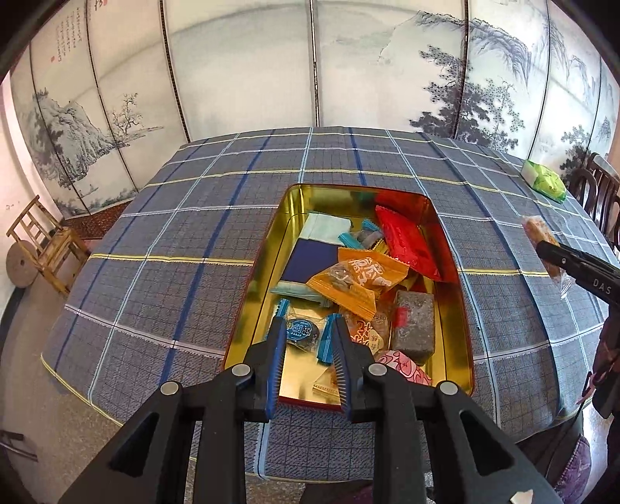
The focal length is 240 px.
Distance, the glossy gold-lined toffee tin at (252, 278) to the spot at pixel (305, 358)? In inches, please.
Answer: Around 3.2 inches
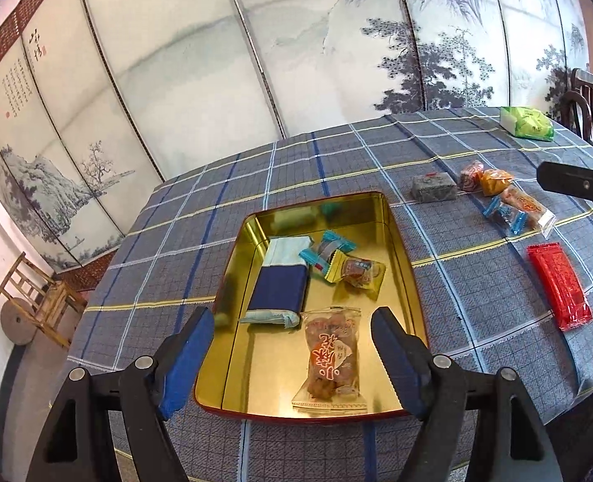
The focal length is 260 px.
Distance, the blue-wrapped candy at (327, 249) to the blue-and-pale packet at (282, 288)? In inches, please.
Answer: Around 2.5 inches
